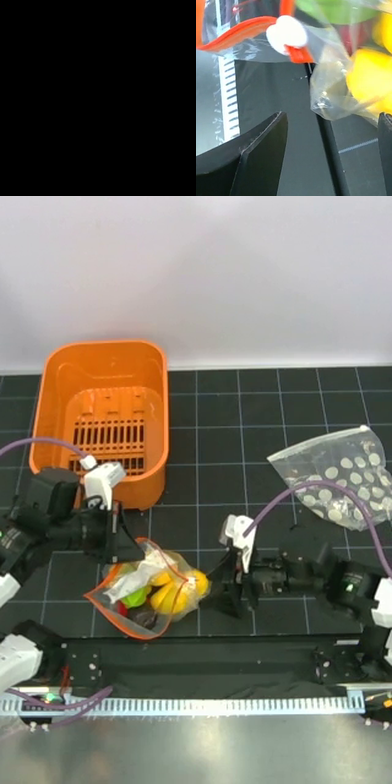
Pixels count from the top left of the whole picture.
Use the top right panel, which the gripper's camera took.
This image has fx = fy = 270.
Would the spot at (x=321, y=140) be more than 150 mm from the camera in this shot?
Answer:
yes
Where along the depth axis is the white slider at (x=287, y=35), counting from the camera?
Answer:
approx. 166 mm
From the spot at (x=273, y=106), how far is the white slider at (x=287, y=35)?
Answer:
approx. 191 mm
